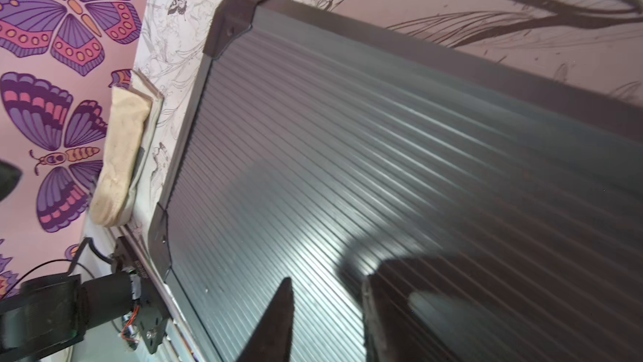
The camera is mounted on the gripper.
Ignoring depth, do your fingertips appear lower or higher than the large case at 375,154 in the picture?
In the picture, the fingertips appear lower than the large case at 375,154.
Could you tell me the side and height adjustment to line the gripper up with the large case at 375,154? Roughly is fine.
Correction is 0.02 meters to the right and 0.04 meters up.
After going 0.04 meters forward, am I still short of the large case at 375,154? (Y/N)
N
